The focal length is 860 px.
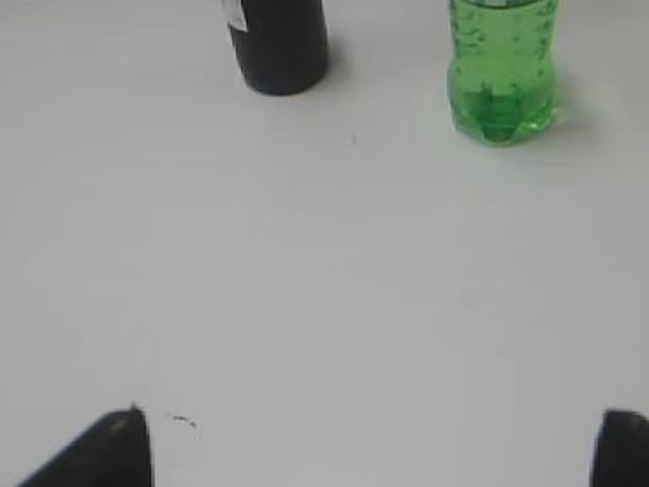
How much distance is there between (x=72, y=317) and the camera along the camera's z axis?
445 millimetres

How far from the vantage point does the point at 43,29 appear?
0.63 meters

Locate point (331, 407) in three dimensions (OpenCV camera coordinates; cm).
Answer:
(0.3, 7.4, 39.2)

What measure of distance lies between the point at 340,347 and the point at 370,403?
0.115ft

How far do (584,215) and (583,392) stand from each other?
10.9 centimetres

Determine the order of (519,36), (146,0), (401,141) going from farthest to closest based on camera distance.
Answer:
(146,0) > (401,141) > (519,36)

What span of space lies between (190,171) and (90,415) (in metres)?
0.17

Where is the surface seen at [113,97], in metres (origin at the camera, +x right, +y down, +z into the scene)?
(-0.137, -0.095, 0.567)

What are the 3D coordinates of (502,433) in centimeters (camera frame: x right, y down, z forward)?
(7.7, 8.2, 37.2)

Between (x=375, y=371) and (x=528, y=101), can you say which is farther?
(x=528, y=101)

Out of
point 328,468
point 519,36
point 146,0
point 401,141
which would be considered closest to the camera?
point 328,468

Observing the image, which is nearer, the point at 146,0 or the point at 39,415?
the point at 39,415

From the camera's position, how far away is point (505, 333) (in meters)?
0.41

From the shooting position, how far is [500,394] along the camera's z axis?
385mm

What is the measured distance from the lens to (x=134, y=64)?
591mm

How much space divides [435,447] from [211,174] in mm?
219

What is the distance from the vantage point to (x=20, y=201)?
0.51m

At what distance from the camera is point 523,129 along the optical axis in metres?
0.48

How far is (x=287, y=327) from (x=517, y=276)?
11.7 centimetres

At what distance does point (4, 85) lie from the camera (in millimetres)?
587

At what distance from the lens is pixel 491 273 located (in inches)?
17.00

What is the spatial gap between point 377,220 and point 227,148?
0.368ft
